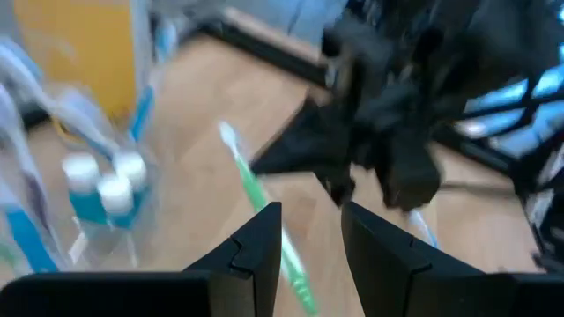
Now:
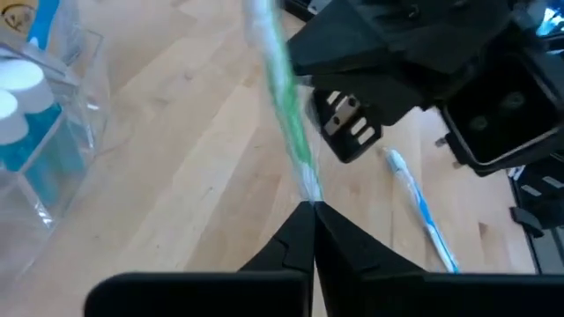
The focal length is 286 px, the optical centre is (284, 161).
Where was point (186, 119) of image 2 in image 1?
[228, 183]
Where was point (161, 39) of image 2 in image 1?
[207, 118]
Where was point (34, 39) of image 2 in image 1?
[130, 135]
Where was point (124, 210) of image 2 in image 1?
[184, 259]
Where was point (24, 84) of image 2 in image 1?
[134, 173]
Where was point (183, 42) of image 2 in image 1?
[224, 119]
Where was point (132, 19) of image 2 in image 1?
[185, 105]
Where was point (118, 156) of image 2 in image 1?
[179, 215]
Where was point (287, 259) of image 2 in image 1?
on the gripper
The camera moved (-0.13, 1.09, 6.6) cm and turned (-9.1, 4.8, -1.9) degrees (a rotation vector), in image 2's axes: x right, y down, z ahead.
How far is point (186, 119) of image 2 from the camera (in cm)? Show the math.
Match in image 1: (228, 183)
Lens distortion: small
Without the rotation = (228, 183) rotated by (9.1, -4.8, 1.9) degrees = (203, 135)
Disparity in x = 203 - 186 = 17 px
Pixels from centre = 203 - 284 = -81 px
Depth = (focal length * move right - pixels from centre * move ahead) / disparity = (286 * (-0.13) - (-81) * 6.6) / 17 = (-37.18 - (-534.6)) / 17 = 497.42 / 17 = 29.3 cm
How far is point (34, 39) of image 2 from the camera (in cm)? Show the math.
Match in image 1: (130, 135)
Lens distortion: small
Without the rotation = (130, 135) rotated by (9.1, -4.8, 1.9) degrees = (94, 79)
Disparity in x = 94 - 34 = 60 px
Pixels from centre = 94 - 284 = -190 px
Depth = (focal length * move right - pixels from centre * move ahead) / disparity = (286 * (-0.13) - (-190) * 6.6) / 60 = (-37.18 - (-1254)) / 60 = 1216.82 / 60 = 20.3 cm
